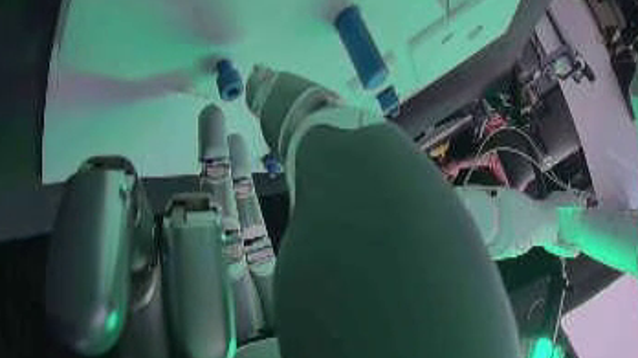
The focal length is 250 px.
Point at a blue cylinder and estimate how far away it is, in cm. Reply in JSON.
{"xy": [351, 26], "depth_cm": 12.5}
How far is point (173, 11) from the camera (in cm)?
8.8
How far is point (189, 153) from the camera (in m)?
0.205
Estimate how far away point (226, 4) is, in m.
0.099
